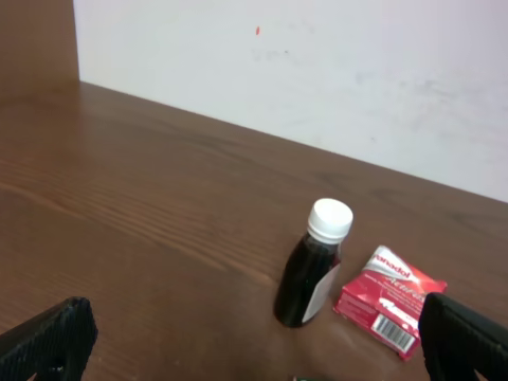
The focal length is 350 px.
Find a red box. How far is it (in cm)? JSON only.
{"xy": [381, 300], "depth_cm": 28.7}
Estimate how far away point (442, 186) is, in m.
0.570
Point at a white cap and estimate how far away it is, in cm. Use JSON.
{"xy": [329, 221], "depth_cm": 23.9}
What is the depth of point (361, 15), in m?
0.498
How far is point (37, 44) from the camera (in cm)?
58.1
